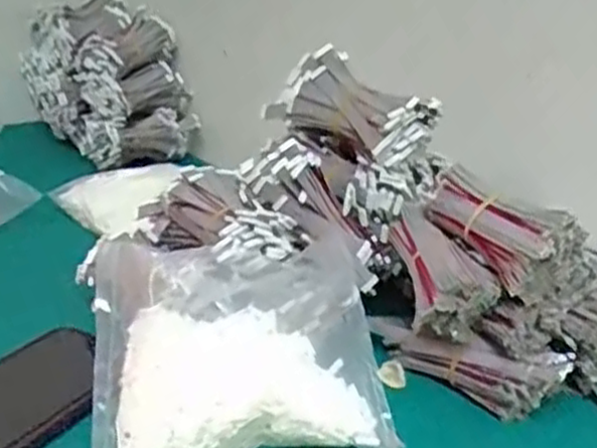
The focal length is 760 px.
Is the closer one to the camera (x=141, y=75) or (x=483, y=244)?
(x=483, y=244)

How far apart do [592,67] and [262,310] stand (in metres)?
0.322

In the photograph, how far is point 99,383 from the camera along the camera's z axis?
43.0cm

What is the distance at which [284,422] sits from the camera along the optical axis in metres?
0.427

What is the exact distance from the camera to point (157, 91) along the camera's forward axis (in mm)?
885

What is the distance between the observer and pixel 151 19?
0.869m

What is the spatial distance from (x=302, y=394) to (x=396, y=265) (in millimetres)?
148

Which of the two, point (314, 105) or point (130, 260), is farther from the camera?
point (314, 105)

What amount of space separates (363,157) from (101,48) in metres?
0.446

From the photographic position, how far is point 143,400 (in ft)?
1.386

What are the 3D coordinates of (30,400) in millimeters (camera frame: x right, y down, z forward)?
(-196, 129, 547)

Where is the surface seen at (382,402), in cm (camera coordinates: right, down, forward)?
(4.8, 10.3, 44.2)

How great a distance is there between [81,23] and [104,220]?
30.2 centimetres

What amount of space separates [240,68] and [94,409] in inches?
23.16

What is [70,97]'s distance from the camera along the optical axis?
2.798 ft

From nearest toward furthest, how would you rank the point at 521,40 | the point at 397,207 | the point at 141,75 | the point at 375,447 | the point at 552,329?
the point at 375,447 → the point at 552,329 → the point at 397,207 → the point at 521,40 → the point at 141,75

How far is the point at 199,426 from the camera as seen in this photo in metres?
0.410

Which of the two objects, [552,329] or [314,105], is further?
[314,105]

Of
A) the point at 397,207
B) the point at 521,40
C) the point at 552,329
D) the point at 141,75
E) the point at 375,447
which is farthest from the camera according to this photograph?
the point at 141,75

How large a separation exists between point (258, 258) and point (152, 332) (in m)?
0.087

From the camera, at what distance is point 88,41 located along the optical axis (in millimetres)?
876

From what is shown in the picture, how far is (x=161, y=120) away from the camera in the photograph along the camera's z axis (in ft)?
2.879

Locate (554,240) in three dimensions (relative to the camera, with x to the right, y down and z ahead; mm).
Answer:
(151, 10, 462)
